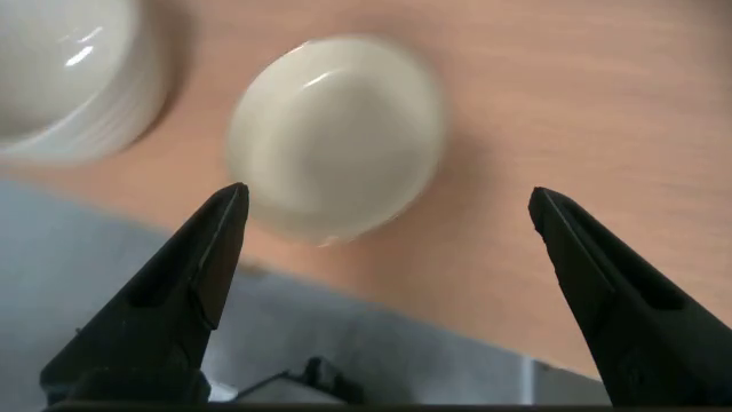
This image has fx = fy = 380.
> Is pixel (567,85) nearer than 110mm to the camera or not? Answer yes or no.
no
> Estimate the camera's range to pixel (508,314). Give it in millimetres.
196mm
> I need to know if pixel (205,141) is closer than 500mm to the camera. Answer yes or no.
yes
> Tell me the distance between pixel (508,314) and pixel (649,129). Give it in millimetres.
126mm
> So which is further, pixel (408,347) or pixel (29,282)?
pixel (408,347)
